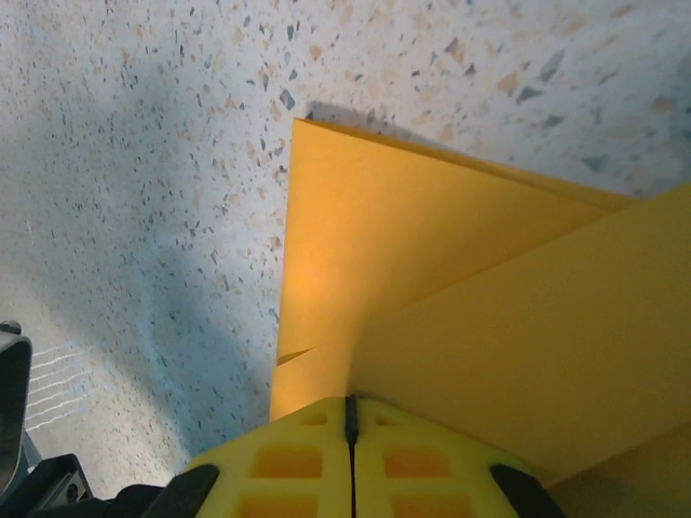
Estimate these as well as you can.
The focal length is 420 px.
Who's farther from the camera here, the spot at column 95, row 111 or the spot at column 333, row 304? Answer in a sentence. That would be the spot at column 95, row 111.
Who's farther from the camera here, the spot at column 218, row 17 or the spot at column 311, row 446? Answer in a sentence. That would be the spot at column 218, row 17.
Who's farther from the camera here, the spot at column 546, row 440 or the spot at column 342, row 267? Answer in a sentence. That would be the spot at column 342, row 267.
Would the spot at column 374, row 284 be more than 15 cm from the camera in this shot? No
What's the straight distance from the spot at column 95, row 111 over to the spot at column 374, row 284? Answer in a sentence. It comes to 15 cm.
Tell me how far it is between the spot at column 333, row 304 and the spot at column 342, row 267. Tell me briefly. Approximately 1 cm.
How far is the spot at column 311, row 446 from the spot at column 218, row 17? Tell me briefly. Close to 10 cm.
